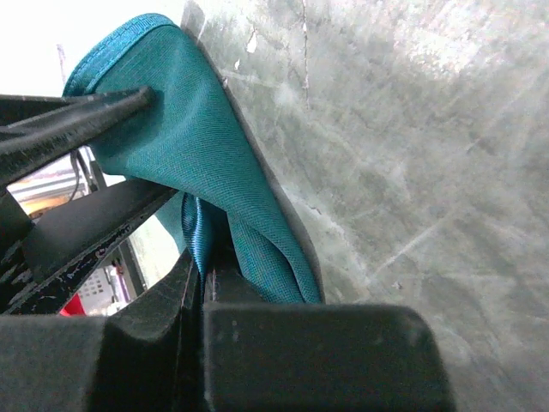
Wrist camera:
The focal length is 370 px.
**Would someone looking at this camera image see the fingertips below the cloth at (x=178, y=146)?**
Yes

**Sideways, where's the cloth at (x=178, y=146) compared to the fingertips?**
Left: 0.8 centimetres

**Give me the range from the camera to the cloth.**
About 11.3 centimetres

